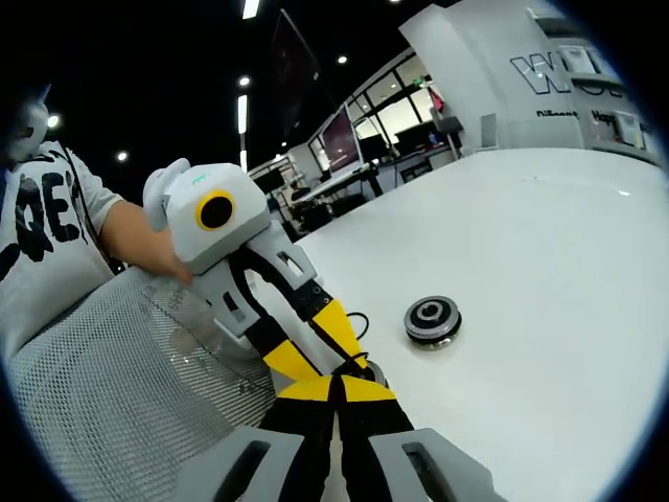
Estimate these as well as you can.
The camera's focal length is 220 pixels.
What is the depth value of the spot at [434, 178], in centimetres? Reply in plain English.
Seen from the camera, the spot at [434, 178] lies at a depth of 64.7 centimetres.

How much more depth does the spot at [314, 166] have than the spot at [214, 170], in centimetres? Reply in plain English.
The front-to-back separation from the spot at [214, 170] back to the spot at [314, 166] is 486.4 centimetres.

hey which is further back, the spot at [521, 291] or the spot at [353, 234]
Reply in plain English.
Checking the spot at [521, 291] against the spot at [353, 234], the farther from the camera turns out to be the spot at [353, 234].

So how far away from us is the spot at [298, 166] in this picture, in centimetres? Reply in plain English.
The distance between the lens and the spot at [298, 166] is 489.2 centimetres.

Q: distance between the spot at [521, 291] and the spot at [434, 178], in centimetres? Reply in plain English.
The segment joining the spot at [521, 291] and the spot at [434, 178] has a length of 62.2 centimetres.

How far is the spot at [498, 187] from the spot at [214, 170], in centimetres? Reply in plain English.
The vector from the spot at [498, 187] to the spot at [214, 170] has a length of 49.6 centimetres.

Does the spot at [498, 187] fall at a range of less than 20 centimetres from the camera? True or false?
False

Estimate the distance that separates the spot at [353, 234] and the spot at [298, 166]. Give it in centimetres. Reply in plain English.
The real-world distance between the spot at [353, 234] and the spot at [298, 166] is approximately 510.5 centimetres.

